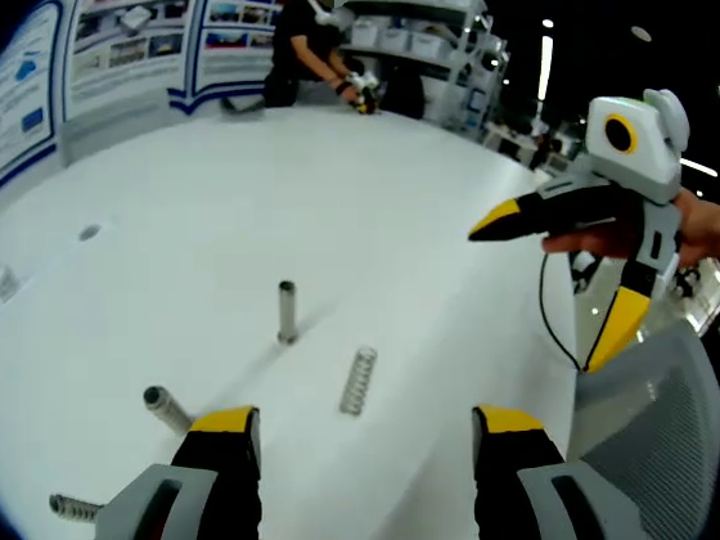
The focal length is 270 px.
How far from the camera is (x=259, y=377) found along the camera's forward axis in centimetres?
17.3

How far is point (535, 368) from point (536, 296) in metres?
0.13

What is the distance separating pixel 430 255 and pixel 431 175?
335 millimetres

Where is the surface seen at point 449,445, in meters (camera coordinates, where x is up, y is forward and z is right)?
(-0.123, 0.156, 0.063)

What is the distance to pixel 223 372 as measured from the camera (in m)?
0.17

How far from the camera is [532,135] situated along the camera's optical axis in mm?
4125

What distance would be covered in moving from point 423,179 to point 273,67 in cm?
111.8

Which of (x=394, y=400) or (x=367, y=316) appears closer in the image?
(x=394, y=400)

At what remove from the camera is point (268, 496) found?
111 millimetres

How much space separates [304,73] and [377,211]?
115.7cm

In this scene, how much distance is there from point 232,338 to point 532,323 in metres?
0.31

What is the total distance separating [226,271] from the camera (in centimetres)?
24.3

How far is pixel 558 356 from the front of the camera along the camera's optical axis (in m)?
0.24

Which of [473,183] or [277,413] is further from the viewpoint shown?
[473,183]

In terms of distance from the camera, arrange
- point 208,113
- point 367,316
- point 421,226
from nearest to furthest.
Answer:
point 367,316
point 421,226
point 208,113

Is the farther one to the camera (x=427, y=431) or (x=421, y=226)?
(x=421, y=226)

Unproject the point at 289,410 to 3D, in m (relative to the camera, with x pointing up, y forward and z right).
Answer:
(-0.093, 0.159, -0.047)

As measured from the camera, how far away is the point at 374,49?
1750 millimetres

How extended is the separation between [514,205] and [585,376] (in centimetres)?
22.1

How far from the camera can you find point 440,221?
409 mm

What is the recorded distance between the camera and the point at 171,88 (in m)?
1.27

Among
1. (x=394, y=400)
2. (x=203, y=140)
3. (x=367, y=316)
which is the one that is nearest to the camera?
(x=394, y=400)

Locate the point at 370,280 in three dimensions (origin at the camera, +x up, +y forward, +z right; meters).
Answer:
(-0.011, 0.273, 0.011)
